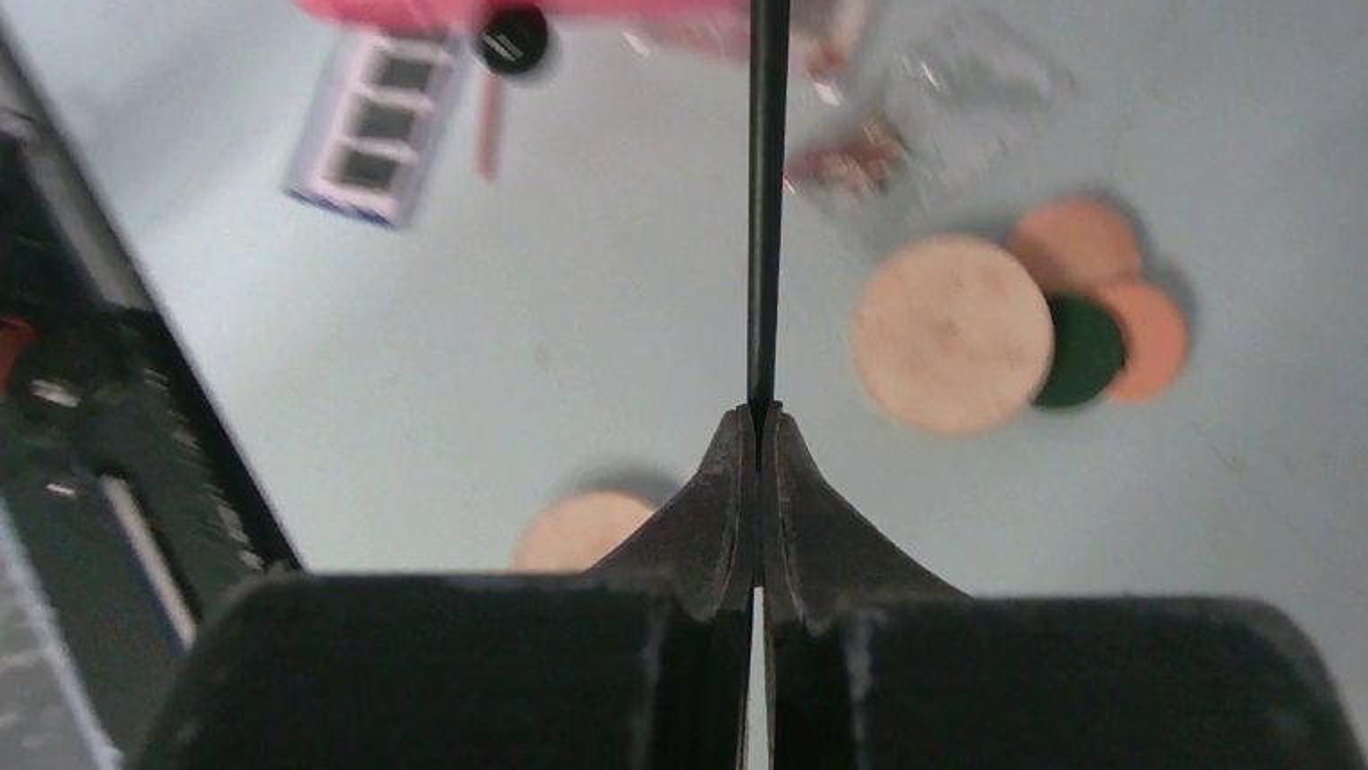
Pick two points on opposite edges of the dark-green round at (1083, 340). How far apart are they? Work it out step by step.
Actual size ≈ 4.6 cm
Edges: (1076, 406), (1089, 299)
Apparent size = √((1089 − 1076)² + (406 − 299)²) = 108 px
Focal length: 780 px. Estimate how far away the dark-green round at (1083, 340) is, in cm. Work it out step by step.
Depth = focal length × actual size / apparent size = 780 × 4.6 / 108 = 33.2 cm
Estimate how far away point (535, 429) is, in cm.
39.1
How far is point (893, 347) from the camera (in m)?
0.352
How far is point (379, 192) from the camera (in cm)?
42.4
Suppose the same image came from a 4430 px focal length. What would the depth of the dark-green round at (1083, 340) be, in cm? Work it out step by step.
Depth = focal length × actual size / apparent size = 4430 × 4.6 / 108 = 188.7 cm
